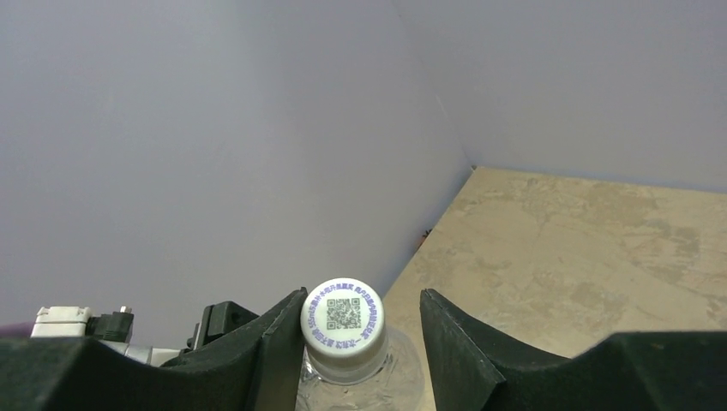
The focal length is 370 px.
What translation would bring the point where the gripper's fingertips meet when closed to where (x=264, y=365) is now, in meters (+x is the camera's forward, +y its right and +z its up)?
(-0.068, -0.020, 0.003)

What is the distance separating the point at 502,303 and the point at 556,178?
11.55 inches

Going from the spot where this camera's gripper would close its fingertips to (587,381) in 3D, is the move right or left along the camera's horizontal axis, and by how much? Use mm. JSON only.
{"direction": "right", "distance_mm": 27}

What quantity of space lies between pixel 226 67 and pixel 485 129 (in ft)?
1.71

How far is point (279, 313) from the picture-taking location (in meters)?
0.11

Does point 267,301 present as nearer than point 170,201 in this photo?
No

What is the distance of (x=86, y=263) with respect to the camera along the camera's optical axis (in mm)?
475

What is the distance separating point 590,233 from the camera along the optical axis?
2.068 feet

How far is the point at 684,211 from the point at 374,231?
1.703 ft

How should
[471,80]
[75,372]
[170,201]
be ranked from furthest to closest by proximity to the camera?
1. [471,80]
2. [170,201]
3. [75,372]

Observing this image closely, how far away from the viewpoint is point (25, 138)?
417mm

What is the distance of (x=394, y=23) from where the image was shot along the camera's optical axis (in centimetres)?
69.6

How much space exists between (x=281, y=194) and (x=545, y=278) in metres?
0.46

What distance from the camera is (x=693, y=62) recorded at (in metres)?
0.46

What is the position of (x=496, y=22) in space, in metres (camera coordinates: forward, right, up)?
(0.592, 0.204, 0.300)

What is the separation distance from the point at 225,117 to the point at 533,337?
0.57 m

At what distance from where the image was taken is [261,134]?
0.58 m

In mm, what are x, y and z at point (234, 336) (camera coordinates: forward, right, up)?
(87, -32, -30)

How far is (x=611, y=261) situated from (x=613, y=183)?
17.0 cm

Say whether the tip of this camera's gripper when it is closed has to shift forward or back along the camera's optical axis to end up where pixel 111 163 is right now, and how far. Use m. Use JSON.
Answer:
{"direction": "forward", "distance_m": 0.325}

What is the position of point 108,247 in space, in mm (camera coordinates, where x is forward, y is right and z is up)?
(487, -345, -49)

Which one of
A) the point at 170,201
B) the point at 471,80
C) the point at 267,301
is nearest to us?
the point at 170,201

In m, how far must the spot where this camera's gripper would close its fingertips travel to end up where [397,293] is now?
0.64

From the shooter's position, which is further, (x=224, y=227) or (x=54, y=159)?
(x=224, y=227)

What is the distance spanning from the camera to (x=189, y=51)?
0.50 meters

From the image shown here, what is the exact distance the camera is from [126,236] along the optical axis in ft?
1.63

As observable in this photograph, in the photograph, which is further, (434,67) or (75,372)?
(434,67)
